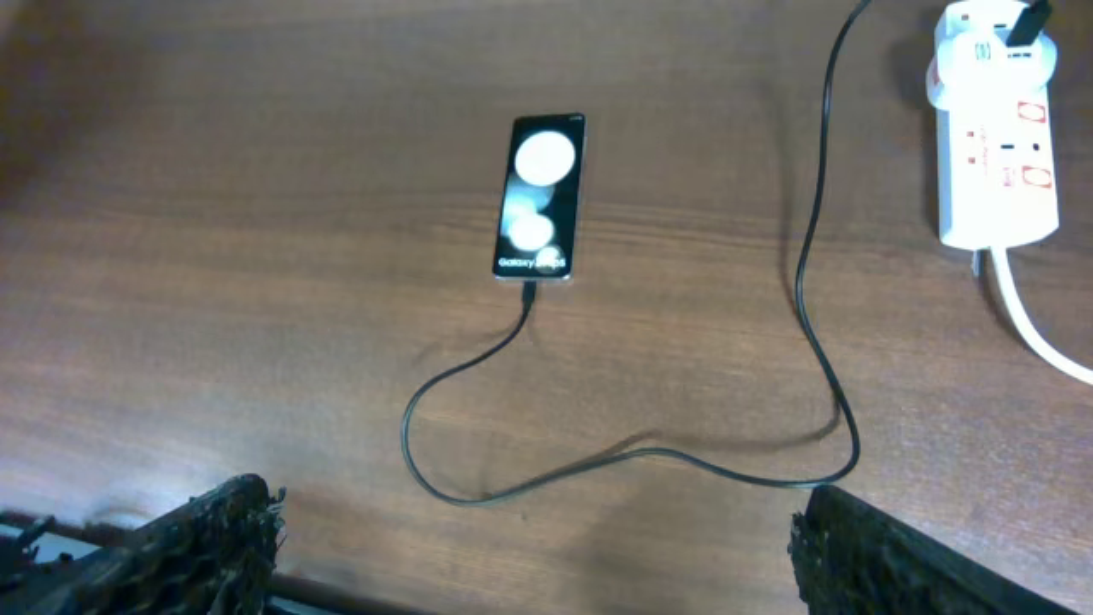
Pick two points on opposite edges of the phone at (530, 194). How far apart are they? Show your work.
Real span ~ 7.0 cm
Endpoints: (503, 192), (578, 200)
Span in pixels = sqrt((578 - 503)**2 + (200 - 192)**2) = 75 px
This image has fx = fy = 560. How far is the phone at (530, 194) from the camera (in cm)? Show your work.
Distance = focal length * real span / span in pixels = 560 * 7.0 / 75 = 52.3 cm
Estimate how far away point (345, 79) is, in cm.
61.9
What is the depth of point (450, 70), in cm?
58.6
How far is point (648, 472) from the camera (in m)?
0.411
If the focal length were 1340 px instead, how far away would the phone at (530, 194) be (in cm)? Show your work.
Distance = focal length * real span / span in pixels = 1340 * 7.0 / 75 = 125.1 cm
